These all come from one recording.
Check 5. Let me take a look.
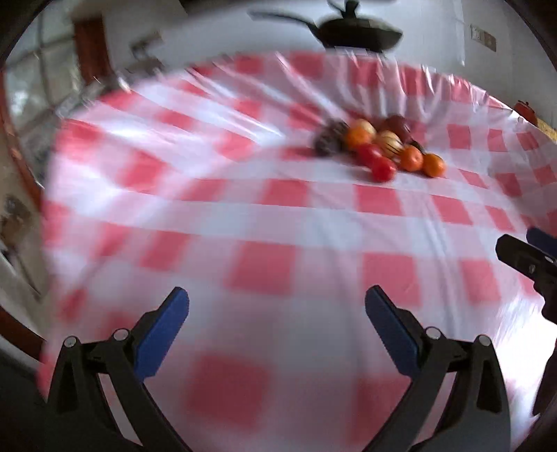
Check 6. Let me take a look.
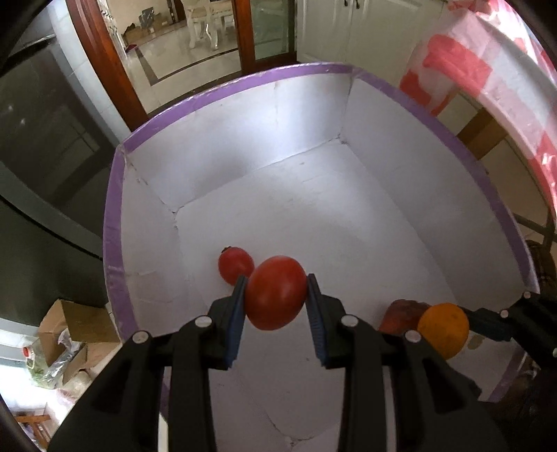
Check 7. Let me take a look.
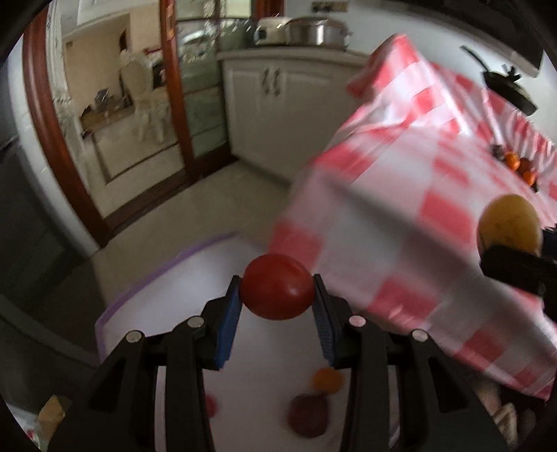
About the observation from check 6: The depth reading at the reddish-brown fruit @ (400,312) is 150 millimeters.
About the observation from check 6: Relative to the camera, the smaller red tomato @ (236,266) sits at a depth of 181 millimeters.
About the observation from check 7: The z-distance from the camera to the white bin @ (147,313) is 243 millimeters.
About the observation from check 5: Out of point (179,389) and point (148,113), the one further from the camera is point (148,113).
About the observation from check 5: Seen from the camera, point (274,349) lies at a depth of 131 millimeters.
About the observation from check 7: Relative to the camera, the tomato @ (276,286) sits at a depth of 107 millimeters.
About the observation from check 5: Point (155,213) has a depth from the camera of 254 millimeters.
